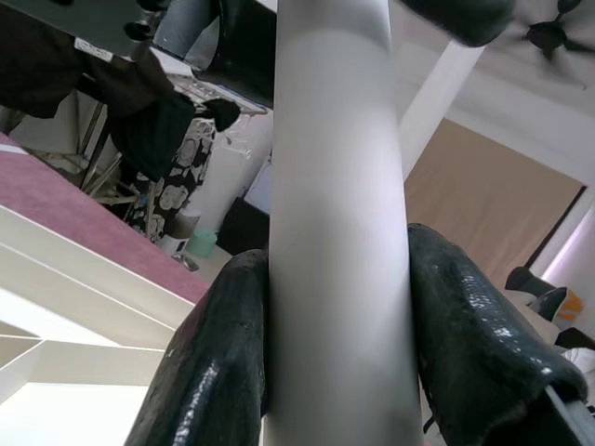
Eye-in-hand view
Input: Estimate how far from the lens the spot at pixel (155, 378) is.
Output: 6.1 cm.
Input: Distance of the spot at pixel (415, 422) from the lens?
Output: 7.1 cm.
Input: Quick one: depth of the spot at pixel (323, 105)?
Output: 8.5 cm.
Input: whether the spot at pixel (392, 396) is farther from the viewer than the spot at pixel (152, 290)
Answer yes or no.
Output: No.
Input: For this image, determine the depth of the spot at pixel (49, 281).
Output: 34.7 cm.
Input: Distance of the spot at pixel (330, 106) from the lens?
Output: 8.5 cm.
